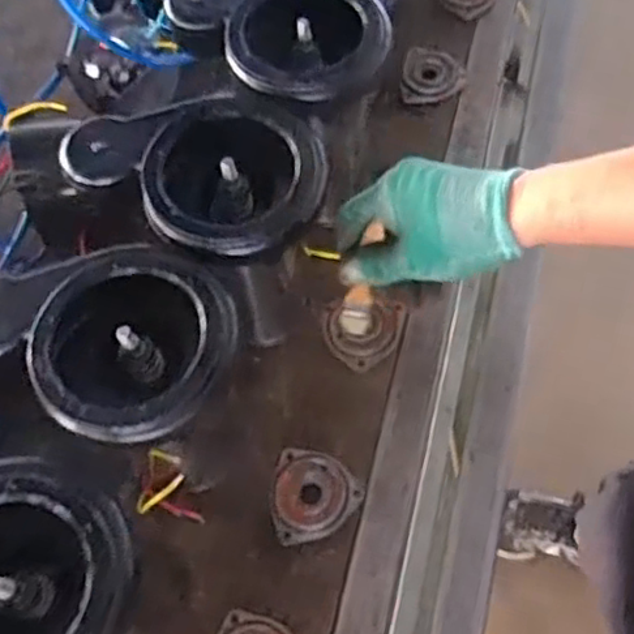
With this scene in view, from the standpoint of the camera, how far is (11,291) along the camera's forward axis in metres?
0.482

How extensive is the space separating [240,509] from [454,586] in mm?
170

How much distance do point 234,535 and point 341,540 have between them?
8.2 centimetres

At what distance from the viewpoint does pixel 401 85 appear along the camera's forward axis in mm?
741

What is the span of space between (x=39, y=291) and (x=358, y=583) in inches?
11.80

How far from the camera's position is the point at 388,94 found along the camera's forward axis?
0.731 metres

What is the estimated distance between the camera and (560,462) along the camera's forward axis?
1220 millimetres

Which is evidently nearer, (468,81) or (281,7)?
(281,7)

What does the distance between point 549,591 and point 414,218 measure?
96.8 cm

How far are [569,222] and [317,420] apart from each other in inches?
10.54

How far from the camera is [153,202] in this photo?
49.5 centimetres

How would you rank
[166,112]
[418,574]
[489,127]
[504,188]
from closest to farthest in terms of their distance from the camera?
[504,188]
[166,112]
[489,127]
[418,574]

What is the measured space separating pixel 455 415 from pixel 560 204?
2.718 feet

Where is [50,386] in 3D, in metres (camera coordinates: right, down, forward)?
(-0.145, 0.038, 0.443)

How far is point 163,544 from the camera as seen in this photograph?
1.951ft

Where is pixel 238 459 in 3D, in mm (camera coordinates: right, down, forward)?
(-59, 109, 612)

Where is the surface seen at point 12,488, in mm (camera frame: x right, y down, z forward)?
(-156, 88, 423)

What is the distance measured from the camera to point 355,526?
0.582 m

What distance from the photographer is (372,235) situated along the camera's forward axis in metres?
0.521

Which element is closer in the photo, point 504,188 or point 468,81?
point 504,188

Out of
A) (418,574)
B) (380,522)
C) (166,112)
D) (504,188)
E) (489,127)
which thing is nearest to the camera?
(504,188)

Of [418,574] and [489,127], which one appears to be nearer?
[489,127]

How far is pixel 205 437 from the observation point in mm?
609
